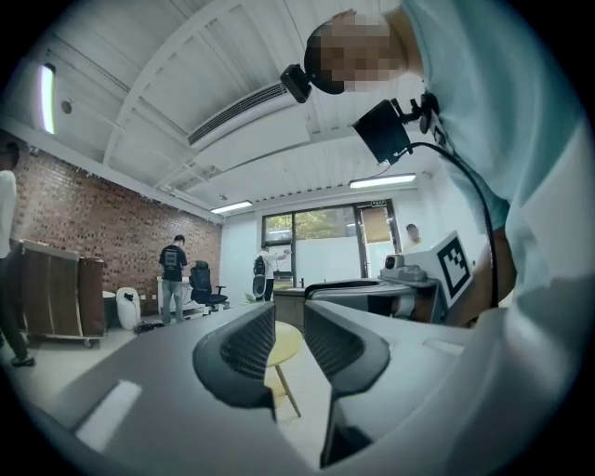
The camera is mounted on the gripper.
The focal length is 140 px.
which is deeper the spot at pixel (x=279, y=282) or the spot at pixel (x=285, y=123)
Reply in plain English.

The farther one is the spot at pixel (x=279, y=282).

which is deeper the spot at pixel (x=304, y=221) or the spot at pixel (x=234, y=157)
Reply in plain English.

The farther one is the spot at pixel (x=304, y=221).

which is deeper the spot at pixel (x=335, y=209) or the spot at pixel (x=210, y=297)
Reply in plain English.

The farther one is the spot at pixel (x=335, y=209).

